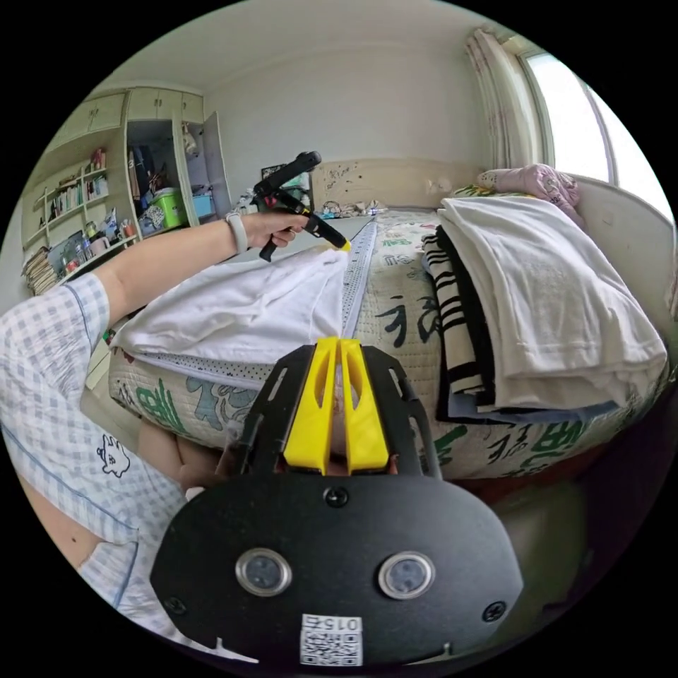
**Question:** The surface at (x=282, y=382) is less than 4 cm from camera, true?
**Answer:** no

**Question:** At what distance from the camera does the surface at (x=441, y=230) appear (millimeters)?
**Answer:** 372 mm

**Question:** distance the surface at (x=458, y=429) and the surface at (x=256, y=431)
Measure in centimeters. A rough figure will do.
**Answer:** 23 cm

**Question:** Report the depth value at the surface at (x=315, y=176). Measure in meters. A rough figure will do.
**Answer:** 1.77 m

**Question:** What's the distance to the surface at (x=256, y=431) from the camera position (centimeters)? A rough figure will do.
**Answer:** 7 cm

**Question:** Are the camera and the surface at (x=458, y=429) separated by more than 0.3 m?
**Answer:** no

